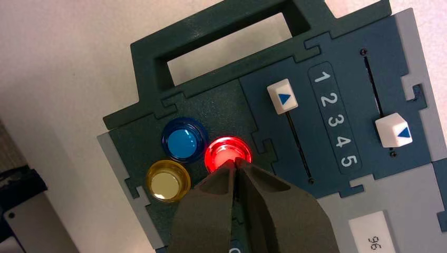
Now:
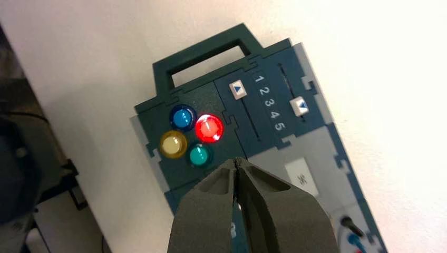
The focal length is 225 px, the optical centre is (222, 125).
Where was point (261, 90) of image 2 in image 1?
[324, 99]
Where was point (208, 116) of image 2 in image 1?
[227, 140]
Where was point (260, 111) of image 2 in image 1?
[318, 135]
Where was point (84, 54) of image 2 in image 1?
[39, 19]
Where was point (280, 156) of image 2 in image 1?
[343, 207]
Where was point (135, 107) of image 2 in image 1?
[105, 118]
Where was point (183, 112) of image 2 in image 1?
[184, 131]
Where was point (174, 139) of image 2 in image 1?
[170, 176]
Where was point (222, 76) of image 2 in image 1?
[255, 70]
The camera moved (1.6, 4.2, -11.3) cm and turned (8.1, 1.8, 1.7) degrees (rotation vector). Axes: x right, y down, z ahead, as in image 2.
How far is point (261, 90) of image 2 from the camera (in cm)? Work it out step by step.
Same point in image 1: (324, 99)
Lens distortion: small
Corrected for the turn = (324, 99) rotated by (-8.1, -1.8, -1.7) degrees = (315, 128)
Parallax in x = 315 - 261 = 54 px
Pixels from centre = 315 - 222 = 93 px
Depth = (focal length * move right - pixels from centre * move ahead) / parallax = (225 * 1.6 - 93 * (-11.3)) / 54 = (360 - (-1050.9)) / 54 = 1410.9 / 54 = 26.1 cm
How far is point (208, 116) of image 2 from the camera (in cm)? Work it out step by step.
Same point in image 1: (227, 140)
Lens distortion: small
Corrected for the turn = (227, 140) rotated by (-8.1, -1.8, -1.7) degrees = (221, 172)
Parallax in y = 172 - 116 = 56 px
Pixels from centre = 172 - 125 = 47 px
Depth = (focal length * move down - pixels from centre * move ahead) / parallax = (225 * 4.2 - 47 * (-11.3)) / 56 = (945 - (-531.1)) / 56 = 1476.1 / 56 = 26.4 cm
